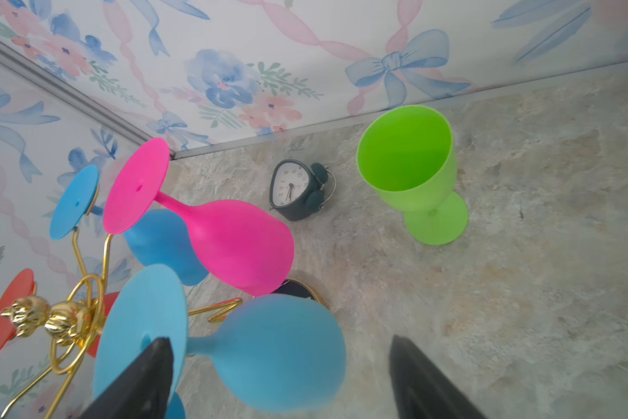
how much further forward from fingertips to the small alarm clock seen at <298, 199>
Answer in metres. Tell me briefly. Roughly 0.335 meters.
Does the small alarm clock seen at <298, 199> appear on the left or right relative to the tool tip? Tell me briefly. Right!
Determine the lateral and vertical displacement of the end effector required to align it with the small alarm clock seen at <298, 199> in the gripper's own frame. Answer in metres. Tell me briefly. It's 0.032 meters to the right and 0.132 meters down.
